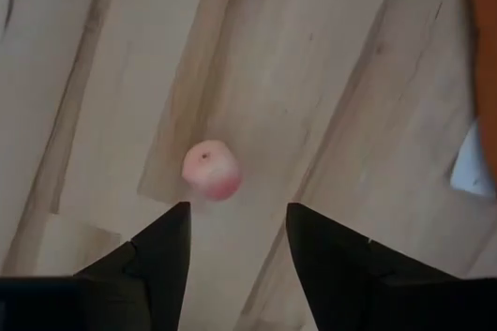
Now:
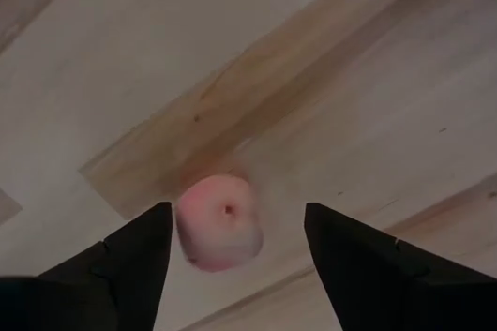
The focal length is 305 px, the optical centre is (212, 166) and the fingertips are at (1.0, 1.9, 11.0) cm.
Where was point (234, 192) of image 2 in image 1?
[207, 147]
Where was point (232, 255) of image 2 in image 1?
[226, 183]
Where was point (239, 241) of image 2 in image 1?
[223, 170]
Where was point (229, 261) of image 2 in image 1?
[227, 187]
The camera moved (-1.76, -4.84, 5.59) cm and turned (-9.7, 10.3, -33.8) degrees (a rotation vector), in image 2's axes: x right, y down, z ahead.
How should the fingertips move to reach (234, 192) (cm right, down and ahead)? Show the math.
Same point in image 1: (207, 147)
Lens distortion: small
Corrected for the turn = (207, 147) rotated by (9.7, -10.3, 33.8) degrees = (181, 81)
Disparity in y = 81 - 192 = -111 px
Pixels from centre = 81 - 166 = -85 px
Depth = (focal length * move down - pixels from centre * move ahead) / disparity = (305 * (-4.84) - (-85) * 5.59) / (-111) = (-1476.2 - (-475.15)) / (-111) = -1001.05 / (-111) = 9.0 cm
Right of the camera = (x - centre x) * depth / focal length = (234 - 212) * 9.0 / 305 = 0.6 cm
Down from the camera = (y - centre y) * depth / focal length = (192 - 166) * 9.0 / 305 = 0.8 cm
From the fingertips = (right, down, depth) - fingertips = (0.6, 0.8, 9.0) - (1.0, 1.9, 11.0) = (-0.4, -1.1, -2.0) cm
Between the fingers? maybe
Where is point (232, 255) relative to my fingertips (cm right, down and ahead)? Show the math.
Same point in image 1: (226, 183)
Lens distortion: small
Corrected for the turn = (226, 183) rotated by (9.7, -10.3, 33.8) degrees = (177, 123)
Disparity in y = 123 - 255 = -132 px
Pixels from centre = 123 - 166 = -43 px
Depth = (focal length * move down - pixels from centre * move ahead) / disparity = (305 * (-4.84) - (-43) * 5.59) / (-132) = (-1476.2 - (-240.37)) / (-132) = -1235.83 / (-132) = 9.4 cm
Right of the camera = (x - centre x) * depth / focal length = (232 - 212) * 9.4 / 305 = 0.6 cm
Down from the camera = (y - centre y) * depth / focal length = (255 - 166) * 9.4 / 305 = 2.7 cm
From the fingertips = (right, down, depth) - fingertips = (0.6, 2.7, 9.4) - (1.0, 1.9, 11.0) = (-0.4, 0.8, -1.6) cm
Between the fingers? yes
